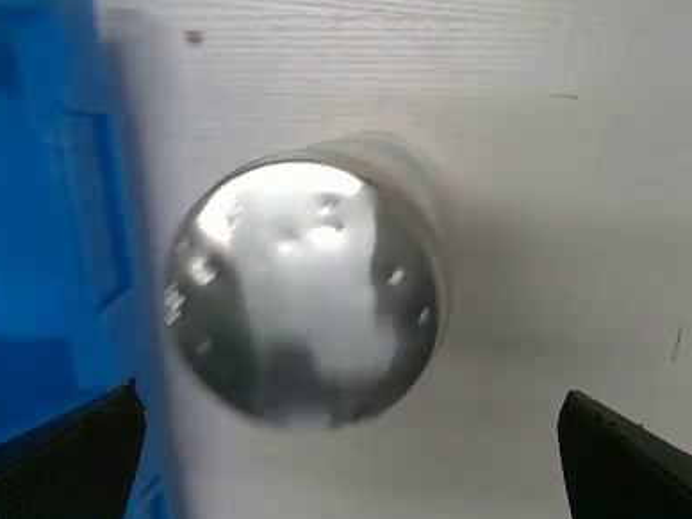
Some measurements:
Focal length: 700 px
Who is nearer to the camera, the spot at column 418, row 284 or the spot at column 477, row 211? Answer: The spot at column 418, row 284
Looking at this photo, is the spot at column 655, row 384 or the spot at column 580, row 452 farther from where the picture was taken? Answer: The spot at column 655, row 384
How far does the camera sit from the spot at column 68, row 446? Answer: Around 0.113 meters
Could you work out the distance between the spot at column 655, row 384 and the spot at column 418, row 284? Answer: Around 0.194 meters
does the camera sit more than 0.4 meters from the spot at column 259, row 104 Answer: No
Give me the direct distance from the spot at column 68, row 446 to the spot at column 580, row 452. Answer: Around 0.091 meters
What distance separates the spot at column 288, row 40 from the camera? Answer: Around 0.279 meters
